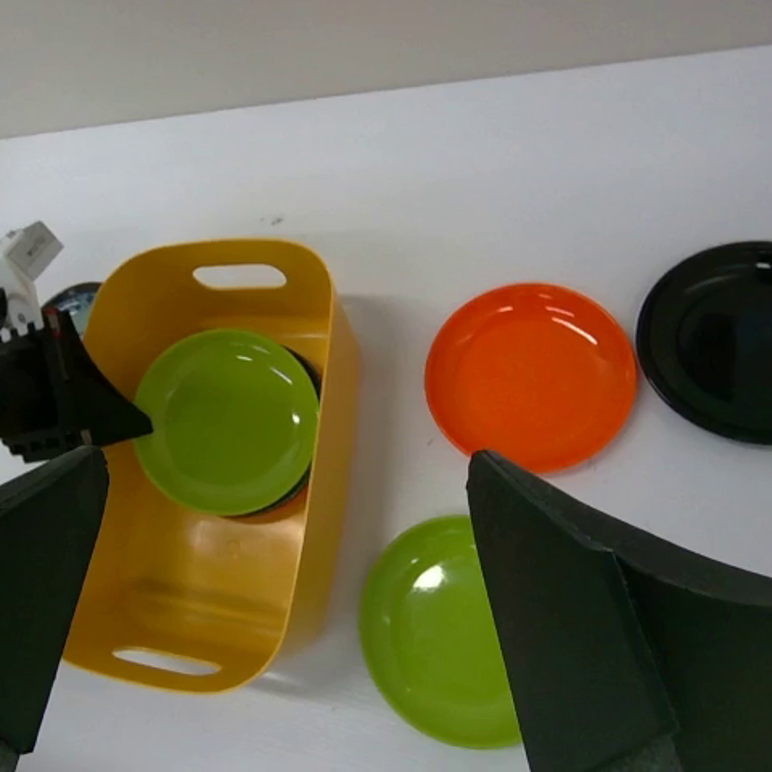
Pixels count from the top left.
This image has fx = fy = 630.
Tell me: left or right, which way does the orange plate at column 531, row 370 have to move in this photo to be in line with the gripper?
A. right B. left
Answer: B.
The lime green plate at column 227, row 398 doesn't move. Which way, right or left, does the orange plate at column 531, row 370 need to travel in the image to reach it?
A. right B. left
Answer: B.
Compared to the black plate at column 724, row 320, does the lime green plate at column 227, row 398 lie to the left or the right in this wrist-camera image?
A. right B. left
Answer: B.
